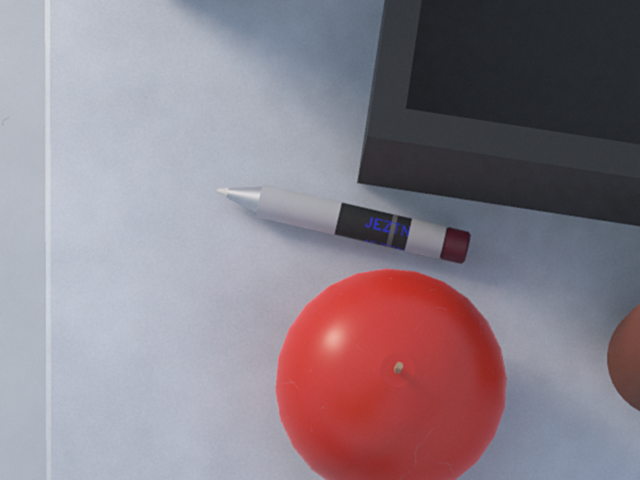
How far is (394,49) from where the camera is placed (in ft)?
2.567

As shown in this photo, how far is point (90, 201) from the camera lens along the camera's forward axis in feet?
2.773

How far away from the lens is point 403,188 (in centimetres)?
84.6

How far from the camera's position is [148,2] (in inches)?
33.89

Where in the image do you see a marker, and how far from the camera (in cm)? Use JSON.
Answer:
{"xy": [352, 221], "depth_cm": 83.4}

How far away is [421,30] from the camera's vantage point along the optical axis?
33.81 inches

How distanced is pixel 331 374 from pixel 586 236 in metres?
0.137

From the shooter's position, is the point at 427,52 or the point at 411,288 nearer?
the point at 411,288

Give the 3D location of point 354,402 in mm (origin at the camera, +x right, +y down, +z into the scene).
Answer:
(12, 55, 760)

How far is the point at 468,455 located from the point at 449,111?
14.5 cm

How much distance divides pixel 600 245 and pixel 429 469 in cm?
12.9

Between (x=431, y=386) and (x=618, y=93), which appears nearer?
(x=431, y=386)

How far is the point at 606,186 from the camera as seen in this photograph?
0.795 m

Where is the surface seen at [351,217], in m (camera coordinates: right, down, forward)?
(0.012, -0.008, 0.834)

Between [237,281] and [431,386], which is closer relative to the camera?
[431,386]

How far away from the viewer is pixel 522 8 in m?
0.862

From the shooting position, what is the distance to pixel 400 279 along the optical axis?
2.565ft

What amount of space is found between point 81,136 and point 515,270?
0.563 ft
